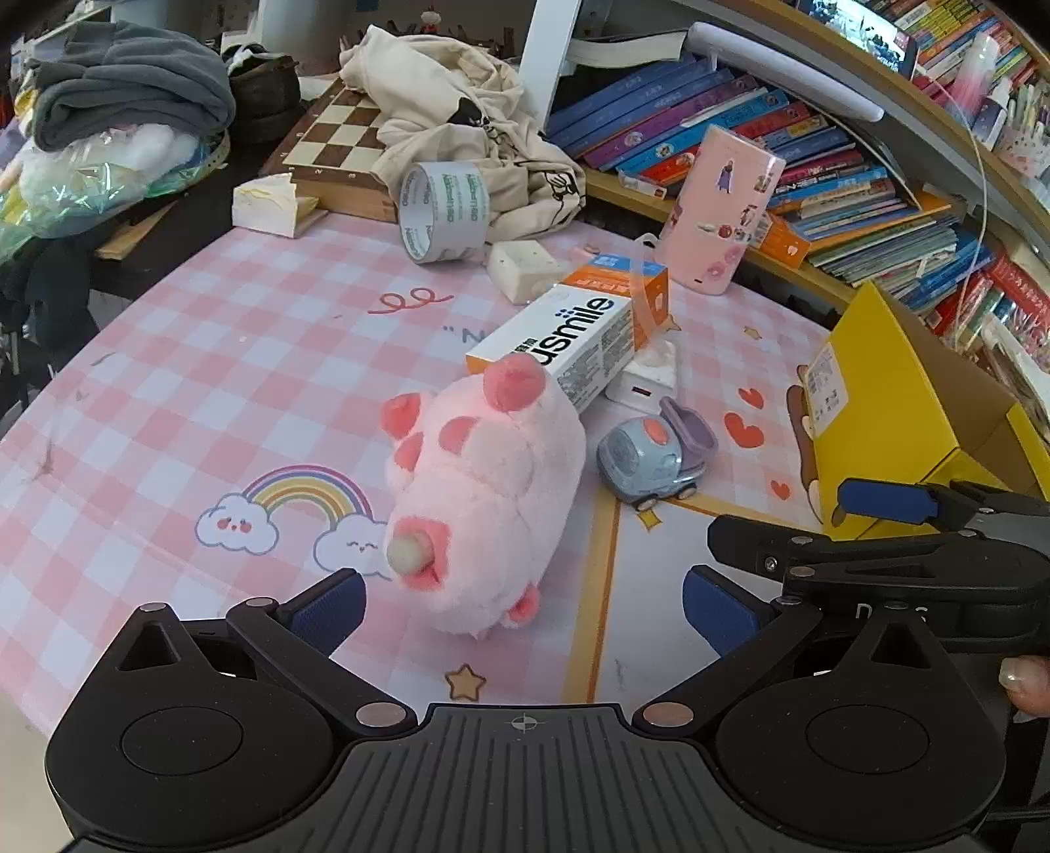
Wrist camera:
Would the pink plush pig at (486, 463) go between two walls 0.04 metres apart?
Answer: nope
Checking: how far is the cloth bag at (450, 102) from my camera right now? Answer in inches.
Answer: 13.7 inches
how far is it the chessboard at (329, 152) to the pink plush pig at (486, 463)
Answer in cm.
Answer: 38.6 centimetres
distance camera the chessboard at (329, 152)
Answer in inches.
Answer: 14.5 inches
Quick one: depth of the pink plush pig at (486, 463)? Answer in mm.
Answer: 167 millimetres
